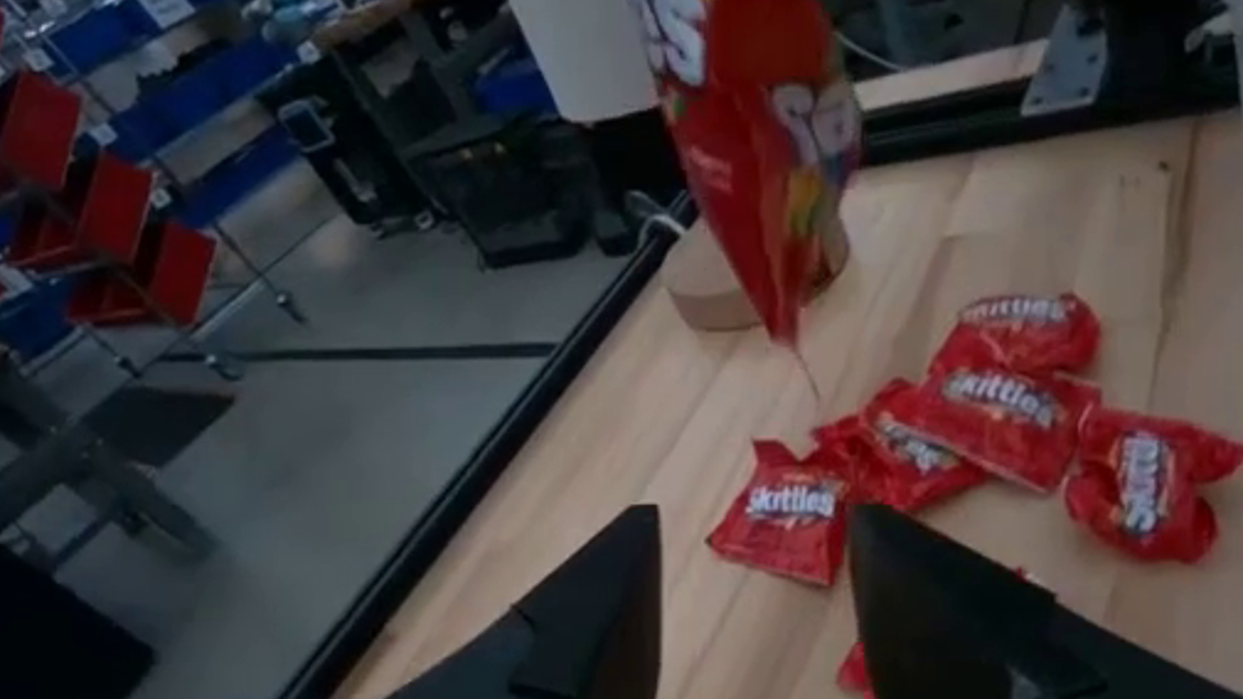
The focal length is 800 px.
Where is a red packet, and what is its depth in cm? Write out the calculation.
Location: (779, 530)
Edge pixels: (768, 570), (801, 462)
Size in the image = sqrt((801 - 768)**2 + (570 - 462)**2) = 113 px
Real size ~ 5.7 cm
Distance from the camera = focal length * real size / size in the image = 800 * 5.7 / 113 = 40.4 cm
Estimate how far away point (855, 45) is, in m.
2.820
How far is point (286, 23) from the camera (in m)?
3.433
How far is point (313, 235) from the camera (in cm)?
469.1
